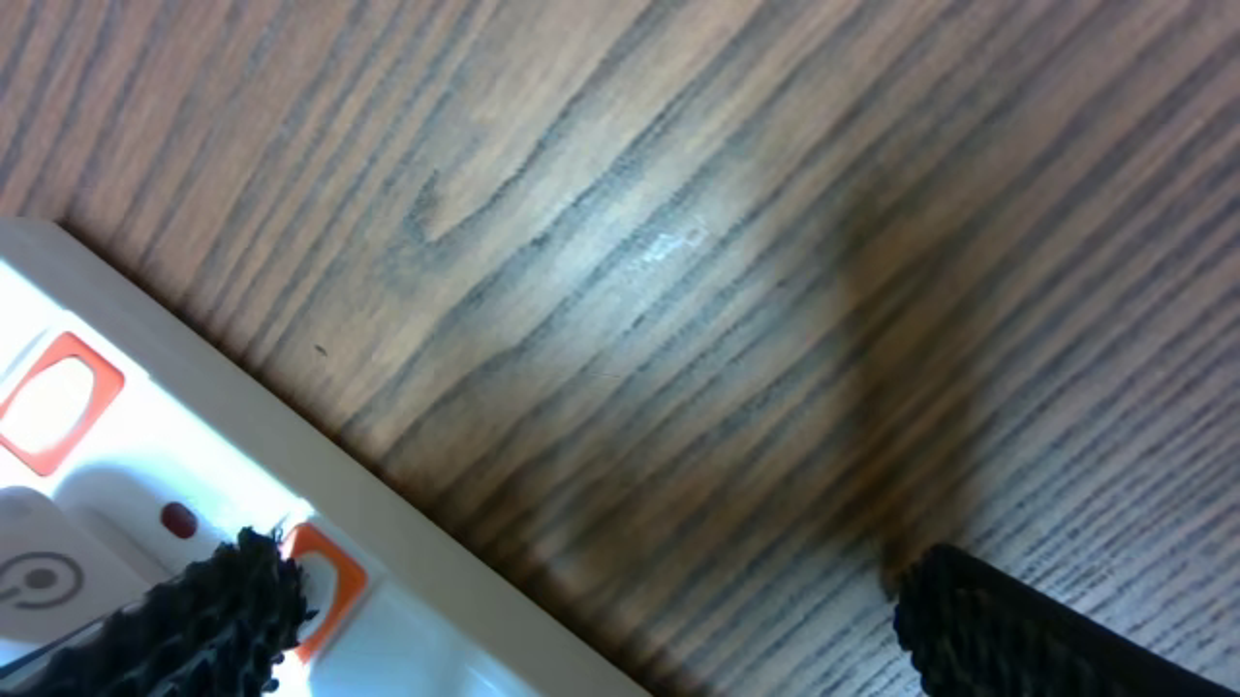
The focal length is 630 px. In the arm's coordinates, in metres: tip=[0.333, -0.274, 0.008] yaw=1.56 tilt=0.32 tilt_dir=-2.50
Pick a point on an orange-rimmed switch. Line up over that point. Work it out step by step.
Orange-rimmed switch: pixel (66, 390)
Spot straight below the gripper: (633, 524)
Offset right in the picture ≈ -0.094 m
Offset up in the picture ≈ 0.025 m
Picture right, in the arm's axes = (cos(yaw), sin(yaw)) = (cos(1.56), sin(1.56)) = (0.011, 1.000)
Picture up, in the arm's axes = (-sin(yaw), cos(yaw)) = (-1.000, 0.011)
Move = offset right * picture right + offset up * picture up = -0.094 * (0.011, 1.000) + 0.025 * (-1.000, 0.011) = (-0.026, -0.094) m
Target = tip + move = (0.333, -0.274) + (-0.026, -0.094) = (0.307, -0.368) m
Length of the move = sqrt((-0.026)^2 + (-0.094)^2) = 0.098 m
Already lined up (within 0.02 m)? 0.098 >= 0.02, so no
